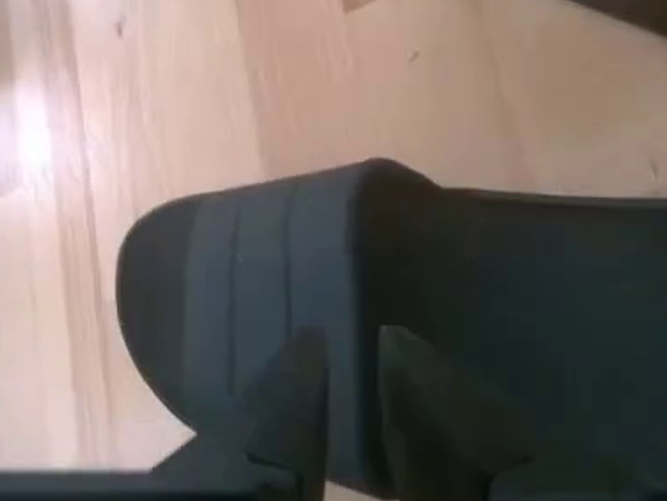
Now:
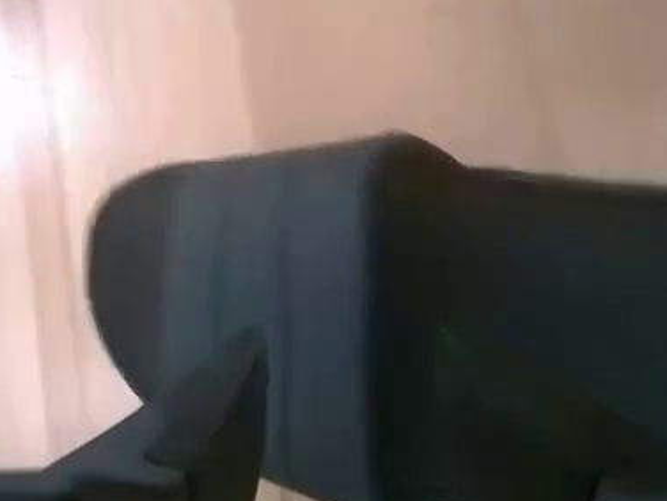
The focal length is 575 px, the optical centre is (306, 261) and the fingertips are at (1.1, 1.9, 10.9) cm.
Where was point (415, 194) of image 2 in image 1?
[398, 210]
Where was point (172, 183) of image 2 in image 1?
[191, 211]
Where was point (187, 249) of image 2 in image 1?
[204, 270]
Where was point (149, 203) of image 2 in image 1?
[171, 230]
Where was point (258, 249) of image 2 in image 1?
[265, 267]
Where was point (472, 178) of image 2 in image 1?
[444, 196]
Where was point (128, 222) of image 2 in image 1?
[153, 249]
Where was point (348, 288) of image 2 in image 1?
[343, 291]
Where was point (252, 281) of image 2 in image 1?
[262, 290]
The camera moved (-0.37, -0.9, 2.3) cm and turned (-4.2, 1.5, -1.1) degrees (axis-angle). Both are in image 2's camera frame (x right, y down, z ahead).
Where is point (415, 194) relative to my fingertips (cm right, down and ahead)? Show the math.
In image 1: (398, 210)
Lens distortion: small
Without the rotation = (398, 210) rotated by (4.2, -1.5, 1.1) degrees = (385, 169)
Disparity in x = 385 - 415 = -30 px
Pixels from centre = 385 - 306 = 79 px
Depth = (focal length · move right - pixels from centre · move ahead) / disparity = (575 · (-0.37) - 79 · 2.3) / (-30) = (-212.75 - 181.7) / (-30) = -394.45 / (-30) = 13.1 cm
Right of the camera = (x - centre x) · depth / focal length = (415 - 306) · 13.1 / 575 = 2.5 cm
Down from the camera = (y - centre y) · depth / focal length = (194 - 261) · 13.1 / 575 = -1.5 cm
From the fingertips = (right, down, depth) - fingertips = (2.5, -1.5, 13.1) - (1.1, 1.9, 10.9) = (1.4, -3.4, 2.2) cm
Between the fingers? no
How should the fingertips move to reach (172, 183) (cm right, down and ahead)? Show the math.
In image 1: (191, 211)
Lens distortion: small
Without the rotation = (191, 211) rotated by (4.2, -1.5, 1.1) degrees = (176, 165)
Disparity in y = 165 - 183 = -18 px
Pixels from centre = 165 - 261 = -96 px
Depth = (focal length · move down - pixels from centre · move ahead) / disparity = (575 · (-0.9) - (-96) · 2.3) / (-18) = (-517.5 - (-220.8)) / (-18) = -296.7 / (-18) = 16.5 cm
Right of the camera = (x - centre x) · depth / focal length = (172 - 306) · 16.5 / 575 = -3.8 cm
Down from the camera = (y - centre y) · depth / focal length = (183 - 261) · 16.5 / 575 = -2.2 cm
From the fingertips = (right, down, depth) - fingertips = (-3.8, -2.2, 16.5) - (1.1, 1.9, 10.9) = (-4.9, -4.1, 5.6) cm
Between the fingers? no
